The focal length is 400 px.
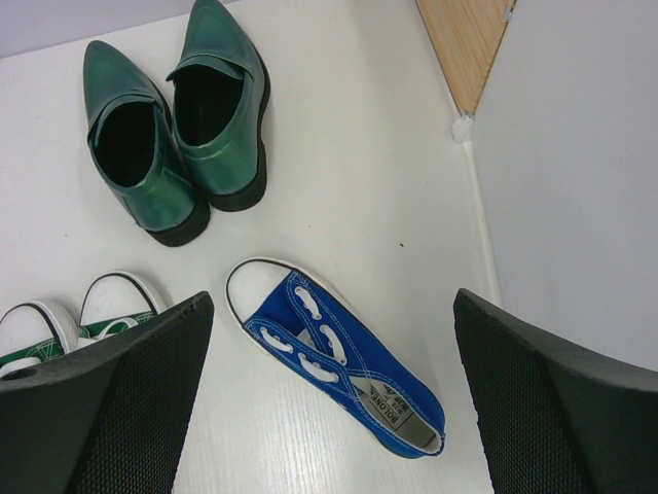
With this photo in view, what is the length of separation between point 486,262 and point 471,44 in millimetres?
223

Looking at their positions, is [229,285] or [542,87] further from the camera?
[229,285]

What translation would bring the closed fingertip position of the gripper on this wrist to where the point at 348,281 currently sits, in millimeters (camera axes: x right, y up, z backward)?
(15, -16, -280)

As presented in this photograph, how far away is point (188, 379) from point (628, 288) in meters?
0.232

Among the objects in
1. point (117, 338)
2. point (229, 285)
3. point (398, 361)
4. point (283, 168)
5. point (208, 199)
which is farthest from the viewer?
point (283, 168)

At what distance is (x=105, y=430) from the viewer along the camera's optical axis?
8.1cm

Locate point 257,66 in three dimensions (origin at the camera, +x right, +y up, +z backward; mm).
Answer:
(-94, 222, -488)

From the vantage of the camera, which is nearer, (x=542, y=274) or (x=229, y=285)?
(x=542, y=274)

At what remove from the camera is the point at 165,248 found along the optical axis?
0.459 metres

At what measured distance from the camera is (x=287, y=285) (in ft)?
1.278

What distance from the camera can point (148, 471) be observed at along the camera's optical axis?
0.325ft

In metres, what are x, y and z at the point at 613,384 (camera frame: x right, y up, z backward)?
(0.045, -0.022, -0.064)

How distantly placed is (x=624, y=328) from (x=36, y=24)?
0.745 metres

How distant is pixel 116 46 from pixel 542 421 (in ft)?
2.235

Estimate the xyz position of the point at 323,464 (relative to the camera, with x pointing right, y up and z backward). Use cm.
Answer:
(-1.1, -20.1, -37.2)

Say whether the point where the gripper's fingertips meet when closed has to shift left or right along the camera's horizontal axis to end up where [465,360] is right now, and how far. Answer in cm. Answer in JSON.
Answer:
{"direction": "right", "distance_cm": 4.6}

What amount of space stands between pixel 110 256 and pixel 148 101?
180 mm

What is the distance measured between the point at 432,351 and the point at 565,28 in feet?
0.940

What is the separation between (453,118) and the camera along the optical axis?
0.484 metres

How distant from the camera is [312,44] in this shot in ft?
1.771

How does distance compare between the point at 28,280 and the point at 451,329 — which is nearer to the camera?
the point at 451,329

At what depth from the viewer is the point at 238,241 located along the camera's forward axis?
455 millimetres

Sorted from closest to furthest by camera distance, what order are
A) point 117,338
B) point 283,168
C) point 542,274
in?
point 117,338 → point 542,274 → point 283,168

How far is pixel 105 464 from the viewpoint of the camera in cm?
8.1

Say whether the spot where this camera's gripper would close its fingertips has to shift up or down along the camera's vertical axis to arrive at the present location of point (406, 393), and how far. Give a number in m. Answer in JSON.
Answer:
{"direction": "down", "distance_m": 0.104}

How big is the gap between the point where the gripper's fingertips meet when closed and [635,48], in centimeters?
19.8

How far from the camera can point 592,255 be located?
0.253 metres
